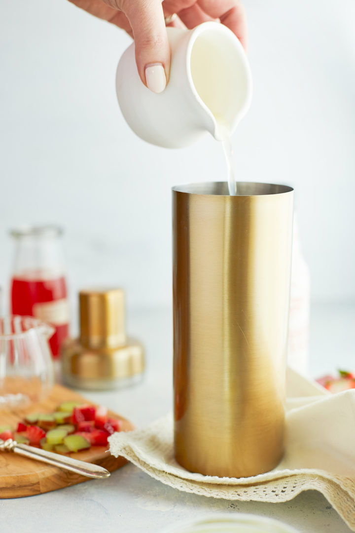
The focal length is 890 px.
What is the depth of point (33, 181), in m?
0.93
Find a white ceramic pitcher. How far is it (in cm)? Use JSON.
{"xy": [188, 88], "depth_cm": 53.3}
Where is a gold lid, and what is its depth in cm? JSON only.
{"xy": [102, 318], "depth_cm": 74.9}
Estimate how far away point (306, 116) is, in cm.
94.8
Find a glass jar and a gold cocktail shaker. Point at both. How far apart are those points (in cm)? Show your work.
Glass jar: at (40, 280), depth: about 81.4 cm
Gold cocktail shaker: at (230, 325), depth: about 54.5 cm
Difference across the image: about 15.9 cm
Depth difference = 81.4 - 54.5 = 26.9 cm
Total distance = sqrt(difference across the image^2 + depth difference^2) = sqrt(15.9^2 + 26.9^2) = 31.2 cm
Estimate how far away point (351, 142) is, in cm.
97.0
